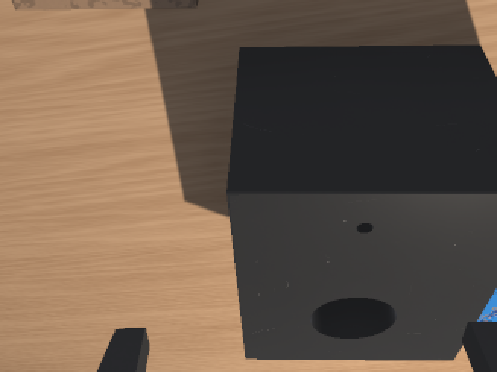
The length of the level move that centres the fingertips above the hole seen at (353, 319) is 91 millimeters.
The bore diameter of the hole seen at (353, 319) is 34 millimeters.
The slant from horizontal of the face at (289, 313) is 0°.
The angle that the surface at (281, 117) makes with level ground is 90°.
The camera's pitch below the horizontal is 42°.
